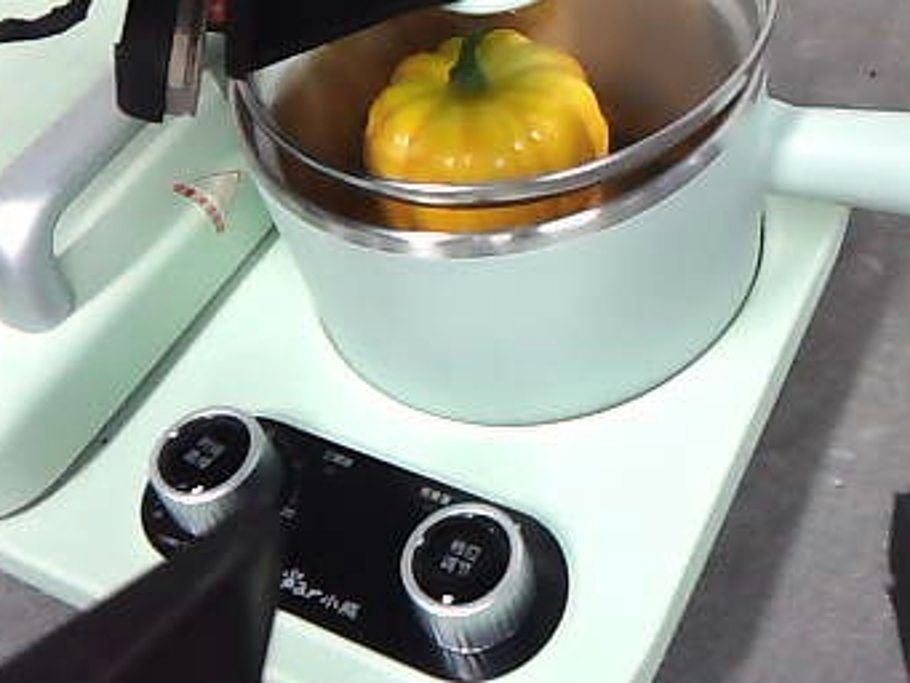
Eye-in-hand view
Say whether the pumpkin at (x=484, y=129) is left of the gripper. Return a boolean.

True

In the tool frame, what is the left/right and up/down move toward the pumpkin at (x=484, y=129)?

Left 0.030 m, down 0.029 m.

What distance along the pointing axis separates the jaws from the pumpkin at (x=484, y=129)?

About 0.262 m.

